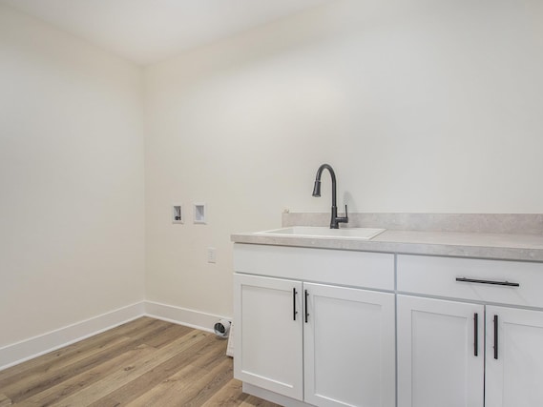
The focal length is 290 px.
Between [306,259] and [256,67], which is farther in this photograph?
[256,67]

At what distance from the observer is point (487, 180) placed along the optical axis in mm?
1519

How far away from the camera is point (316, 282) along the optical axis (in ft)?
4.46

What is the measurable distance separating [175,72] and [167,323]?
222 cm

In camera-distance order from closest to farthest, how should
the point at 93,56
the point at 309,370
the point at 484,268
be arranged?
the point at 484,268 → the point at 309,370 → the point at 93,56

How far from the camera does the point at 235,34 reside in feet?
7.39

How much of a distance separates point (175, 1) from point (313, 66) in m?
0.98

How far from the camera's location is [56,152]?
217 cm

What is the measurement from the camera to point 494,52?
59.1 inches

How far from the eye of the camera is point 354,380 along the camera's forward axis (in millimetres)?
1272

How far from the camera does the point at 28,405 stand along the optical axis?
4.95 ft

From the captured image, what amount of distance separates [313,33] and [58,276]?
2523 mm

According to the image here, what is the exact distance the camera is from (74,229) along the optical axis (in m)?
2.28

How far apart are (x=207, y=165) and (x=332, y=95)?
1126mm

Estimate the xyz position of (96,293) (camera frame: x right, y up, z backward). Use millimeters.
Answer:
(-1439, -739, -2412)

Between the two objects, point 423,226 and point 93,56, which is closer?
point 423,226

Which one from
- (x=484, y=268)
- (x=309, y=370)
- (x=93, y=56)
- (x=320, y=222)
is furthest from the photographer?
(x=93, y=56)

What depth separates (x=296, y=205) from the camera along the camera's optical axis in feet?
6.62

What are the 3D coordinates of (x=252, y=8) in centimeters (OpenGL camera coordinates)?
(-13, 131, -195)

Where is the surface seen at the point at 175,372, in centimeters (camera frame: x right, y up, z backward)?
(-59, -104, -180)

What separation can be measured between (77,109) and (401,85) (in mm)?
2364

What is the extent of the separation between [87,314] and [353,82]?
8.64 feet

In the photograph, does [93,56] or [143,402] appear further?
[93,56]
